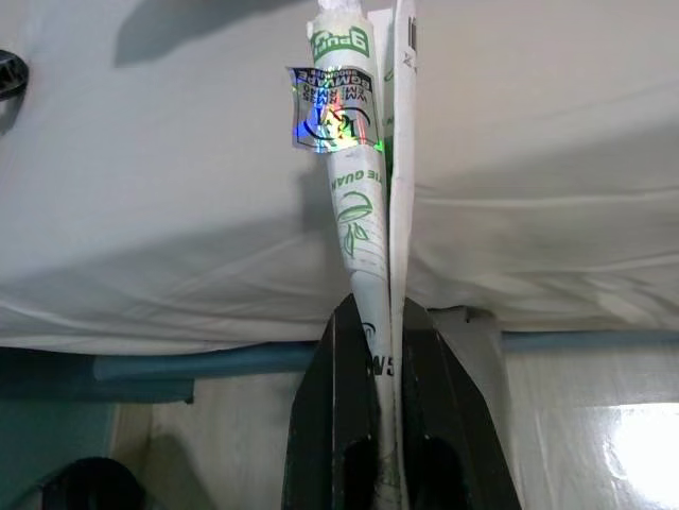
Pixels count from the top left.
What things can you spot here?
Black gripper fingers, printed white wrapper, holographic sticker, pale fabric, blue-green material, light floor, dark objects at the left edge

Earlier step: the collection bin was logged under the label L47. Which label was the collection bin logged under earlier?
The collection bin was logged under the label L47.

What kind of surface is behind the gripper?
It is a surface covered with pale, slightly wrinkled fabric, with a light floor below it.

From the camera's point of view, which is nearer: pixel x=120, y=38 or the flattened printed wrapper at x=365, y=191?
flattened printed wrapper at x=365, y=191

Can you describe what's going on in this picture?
A black two-fingered gripper is holding a crumpled white wrapper with green print and a shiny holographic sticker. Behind it is a surface covered in pale fabric, with a light floor and some blue-green material below. Shadows fall across the fabric, and a bright reflection shows on the floor at the lower right.

